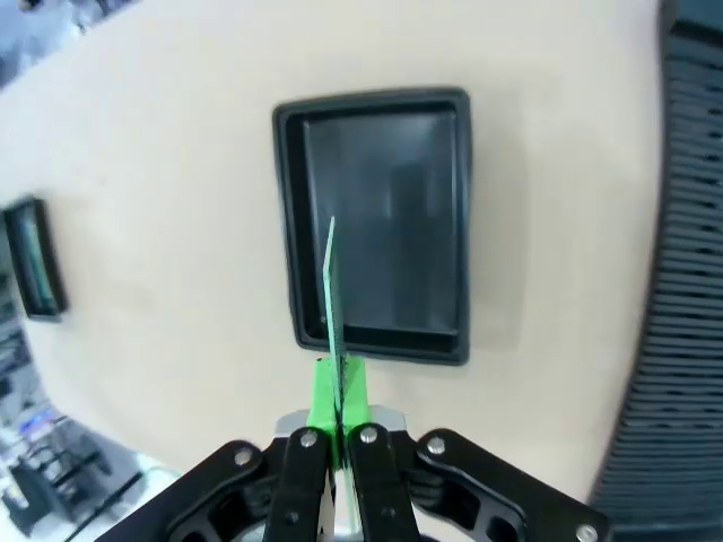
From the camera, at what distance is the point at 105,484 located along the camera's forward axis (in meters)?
2.506

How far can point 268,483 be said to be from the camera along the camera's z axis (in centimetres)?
9.3

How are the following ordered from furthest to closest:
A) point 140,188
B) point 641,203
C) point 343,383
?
point 140,188, point 641,203, point 343,383

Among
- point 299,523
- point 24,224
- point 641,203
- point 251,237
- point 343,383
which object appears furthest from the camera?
point 24,224

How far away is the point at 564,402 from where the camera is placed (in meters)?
0.298

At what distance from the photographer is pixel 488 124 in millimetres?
259

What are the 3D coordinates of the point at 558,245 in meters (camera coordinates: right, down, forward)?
(0.138, -0.025, 0.267)

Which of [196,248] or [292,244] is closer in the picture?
[292,244]

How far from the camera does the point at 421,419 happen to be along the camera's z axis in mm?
346

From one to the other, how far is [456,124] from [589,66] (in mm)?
106

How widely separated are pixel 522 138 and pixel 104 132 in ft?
1.366

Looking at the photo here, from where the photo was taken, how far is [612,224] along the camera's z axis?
0.817 ft

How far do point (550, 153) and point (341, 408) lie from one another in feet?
0.738

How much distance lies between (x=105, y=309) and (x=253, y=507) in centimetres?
46.7

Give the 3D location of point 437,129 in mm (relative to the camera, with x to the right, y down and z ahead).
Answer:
(52, -105, 268)

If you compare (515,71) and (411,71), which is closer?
(515,71)

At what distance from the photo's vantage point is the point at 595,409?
0.290m

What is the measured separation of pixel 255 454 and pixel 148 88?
1.257 ft

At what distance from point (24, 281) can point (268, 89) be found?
529 mm

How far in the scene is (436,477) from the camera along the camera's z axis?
3.72 inches

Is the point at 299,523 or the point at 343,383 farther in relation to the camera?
the point at 343,383

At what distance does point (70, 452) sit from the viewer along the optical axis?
2.360 meters

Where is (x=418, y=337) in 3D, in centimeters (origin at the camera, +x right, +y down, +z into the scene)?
(4.3, 4.3, 31.2)
